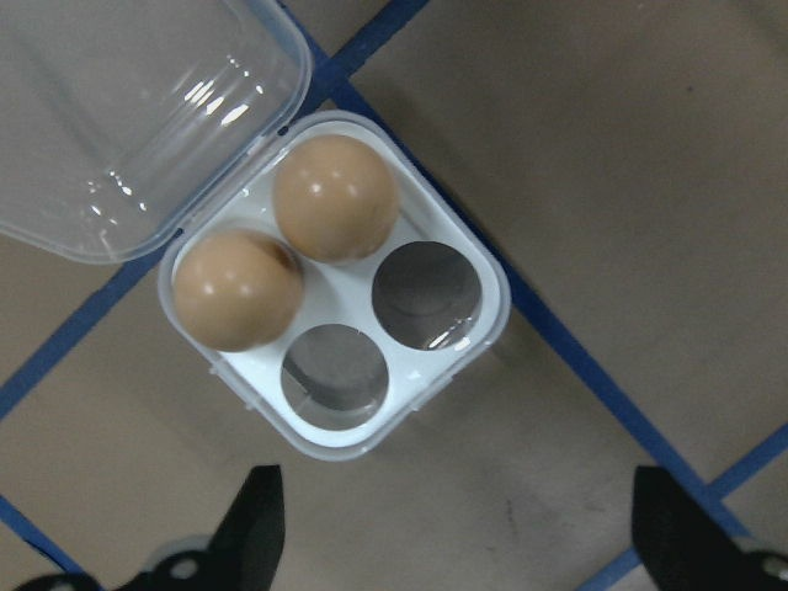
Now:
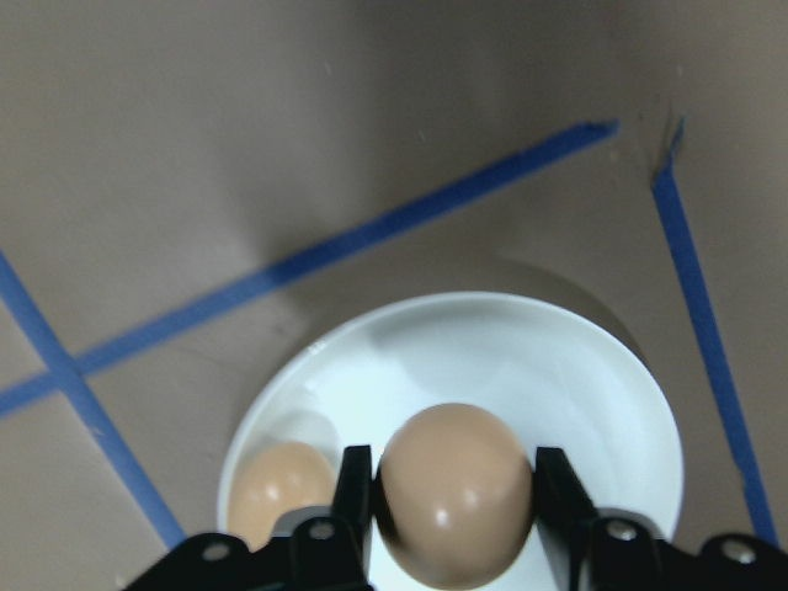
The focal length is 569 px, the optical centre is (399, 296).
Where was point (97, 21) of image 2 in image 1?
[729, 246]
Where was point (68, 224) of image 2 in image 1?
[721, 403]
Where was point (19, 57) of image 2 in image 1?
[673, 290]
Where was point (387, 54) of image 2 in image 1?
out of view
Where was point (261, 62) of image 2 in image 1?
out of view
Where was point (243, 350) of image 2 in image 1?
out of view
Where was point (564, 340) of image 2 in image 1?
out of view
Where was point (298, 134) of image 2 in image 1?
out of view
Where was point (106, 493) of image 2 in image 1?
out of view
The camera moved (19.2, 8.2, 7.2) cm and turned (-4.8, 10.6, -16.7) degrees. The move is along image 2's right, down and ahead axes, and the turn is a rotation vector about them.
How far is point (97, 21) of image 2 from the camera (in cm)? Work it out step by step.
Same point in image 1: (729, 246)
Lens distortion: small
With the camera's turn undone = (729, 246) rotated by (4.8, -10.6, 16.7) degrees = (610, 279)
Shift in x = 610 - 97 = 513 px
Pixels from centre = 610 - 399 = 211 px
Depth = (focal length * move right - pixels from centre * move ahead) / shift = (569 * 19.2 - 211 * 7.2) / 513 = (10924.8 - 1519.2) / 513 = 9405.6 / 513 = 18.3 cm
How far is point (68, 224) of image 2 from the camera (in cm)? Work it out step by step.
Same point in image 1: (721, 403)
Lens distortion: small
With the camera's turn undone = (721, 403) rotated by (4.8, -10.6, 16.7) degrees = (559, 414)
Shift in x = 559 - 68 = 491 px
Pixels from centre = 559 - 399 = 160 px
Depth = (focal length * move right - pixels from centre * move ahead) / shift = (569 * 19.2 - 160 * 7.2) / 491 = (10924.8 - 1152) / 491 = 9772.8 / 491 = 19.9 cm
